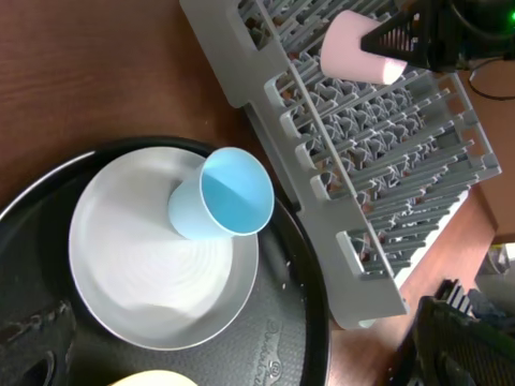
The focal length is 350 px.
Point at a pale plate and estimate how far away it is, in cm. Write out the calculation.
Pixel: (140, 280)
Edges: (102, 169), (215, 336)
Span in the image = sqrt((215 - 102)^2 + (336 - 169)^2) = 202 px
True span ≈ 18.2 cm
Depth = focal length * true span / span in the image = 350 * 18.2 / 202 = 31.5 cm
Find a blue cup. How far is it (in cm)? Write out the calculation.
Pixel: (225, 195)
Edges: (188, 238), (263, 166)
Span in the image = sqrt((263 - 188)^2 + (238 - 166)^2) = 104 px
True span ≈ 10.3 cm
Depth = focal length * true span / span in the image = 350 * 10.3 / 104 = 34.7 cm
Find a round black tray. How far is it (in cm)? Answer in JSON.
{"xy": [0, 290], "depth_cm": 25.5}
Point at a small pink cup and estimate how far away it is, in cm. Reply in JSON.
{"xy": [342, 49], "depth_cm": 39.6}
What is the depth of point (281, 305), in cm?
40.1
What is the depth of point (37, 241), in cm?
27.6
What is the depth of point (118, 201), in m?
0.318
